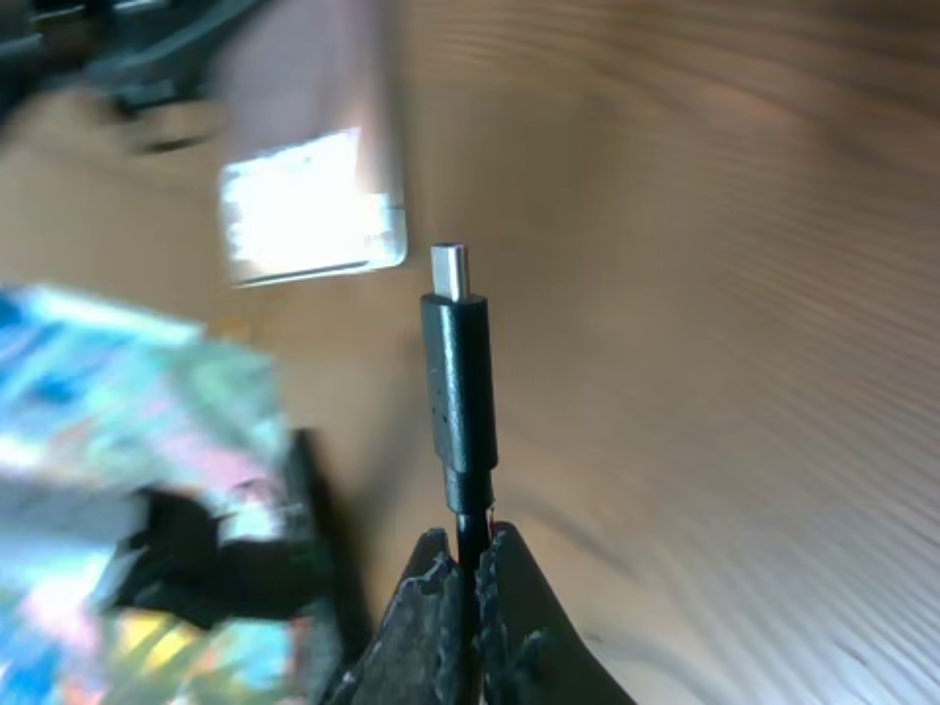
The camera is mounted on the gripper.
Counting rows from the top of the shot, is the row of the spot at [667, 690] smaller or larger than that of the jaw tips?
larger
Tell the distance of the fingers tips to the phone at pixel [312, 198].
~0.115 m
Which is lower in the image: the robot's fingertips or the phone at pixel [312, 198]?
the robot's fingertips
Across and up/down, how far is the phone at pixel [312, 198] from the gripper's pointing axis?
0.039 m left, 0.037 m up
